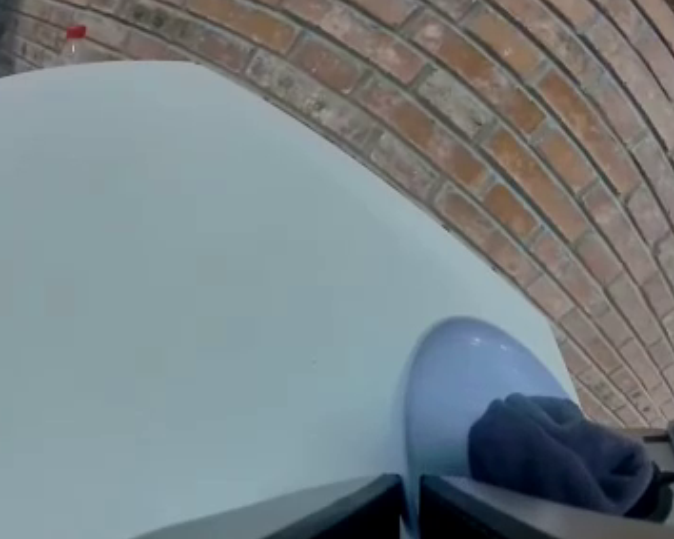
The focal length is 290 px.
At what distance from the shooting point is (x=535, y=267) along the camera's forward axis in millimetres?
434

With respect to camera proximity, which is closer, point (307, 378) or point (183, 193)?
point (307, 378)

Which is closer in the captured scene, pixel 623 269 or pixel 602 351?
pixel 623 269

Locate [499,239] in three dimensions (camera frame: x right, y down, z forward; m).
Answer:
(0.268, -0.062, 0.438)

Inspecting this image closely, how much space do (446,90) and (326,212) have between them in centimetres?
27.0

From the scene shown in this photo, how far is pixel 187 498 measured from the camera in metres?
0.090

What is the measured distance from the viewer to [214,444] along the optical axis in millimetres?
111

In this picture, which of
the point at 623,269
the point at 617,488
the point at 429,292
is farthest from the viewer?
the point at 623,269

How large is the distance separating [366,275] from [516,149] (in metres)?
0.326

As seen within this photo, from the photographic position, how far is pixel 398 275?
11.09 inches

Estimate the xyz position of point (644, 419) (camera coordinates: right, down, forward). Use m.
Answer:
(0.922, 0.410, 0.468)

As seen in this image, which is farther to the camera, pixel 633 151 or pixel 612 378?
pixel 612 378

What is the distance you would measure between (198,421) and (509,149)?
0.480 m

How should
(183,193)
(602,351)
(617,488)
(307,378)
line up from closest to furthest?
(617,488) < (307,378) < (183,193) < (602,351)

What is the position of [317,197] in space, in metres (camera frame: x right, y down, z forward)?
(-0.021, -0.074, 0.306)

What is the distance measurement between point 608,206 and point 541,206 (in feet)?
0.393

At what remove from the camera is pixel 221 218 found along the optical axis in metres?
0.210

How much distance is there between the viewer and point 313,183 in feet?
1.064

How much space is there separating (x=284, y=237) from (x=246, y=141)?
0.506 ft

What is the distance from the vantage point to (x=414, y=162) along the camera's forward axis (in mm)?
437

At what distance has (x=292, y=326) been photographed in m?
0.178

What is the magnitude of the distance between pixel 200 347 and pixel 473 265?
0.399m

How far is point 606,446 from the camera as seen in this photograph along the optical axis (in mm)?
66
